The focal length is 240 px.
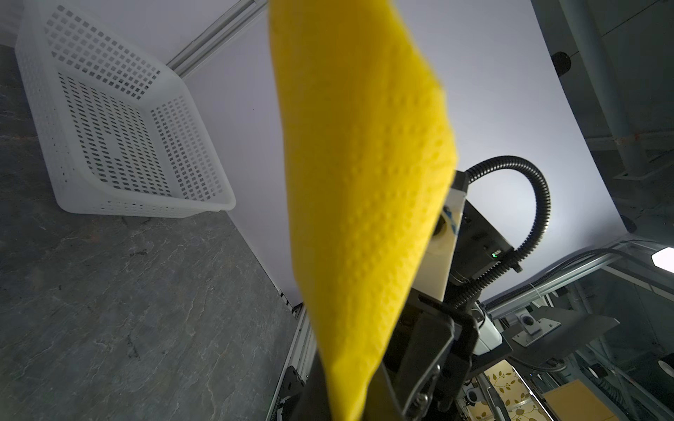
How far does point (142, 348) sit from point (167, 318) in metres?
0.052

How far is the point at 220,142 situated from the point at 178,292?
1.363 feet

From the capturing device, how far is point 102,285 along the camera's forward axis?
0.317m

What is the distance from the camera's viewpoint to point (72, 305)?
0.281m

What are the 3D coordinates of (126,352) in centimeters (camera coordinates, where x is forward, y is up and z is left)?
(30.4, -17.5, 27.7)

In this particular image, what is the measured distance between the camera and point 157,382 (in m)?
0.318

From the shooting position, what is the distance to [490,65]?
23.98 inches

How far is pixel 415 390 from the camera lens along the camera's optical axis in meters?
0.109

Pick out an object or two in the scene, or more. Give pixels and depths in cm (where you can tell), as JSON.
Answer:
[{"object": "white perforated basket", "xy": [120, 127], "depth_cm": 46.7}, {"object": "napkin", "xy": [364, 182]}]

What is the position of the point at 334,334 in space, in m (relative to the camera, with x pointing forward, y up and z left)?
(0.063, -0.032, 0.002)

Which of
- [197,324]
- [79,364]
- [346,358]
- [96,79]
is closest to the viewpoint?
[346,358]

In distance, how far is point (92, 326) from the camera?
0.945 ft

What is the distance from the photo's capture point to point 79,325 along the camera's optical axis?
278 mm

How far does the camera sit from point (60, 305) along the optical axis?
27.3 cm

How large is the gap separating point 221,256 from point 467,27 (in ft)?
2.613

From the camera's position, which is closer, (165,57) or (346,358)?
(346,358)

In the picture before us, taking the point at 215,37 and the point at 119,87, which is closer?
the point at 119,87

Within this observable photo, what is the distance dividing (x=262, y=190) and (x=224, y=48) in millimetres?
361
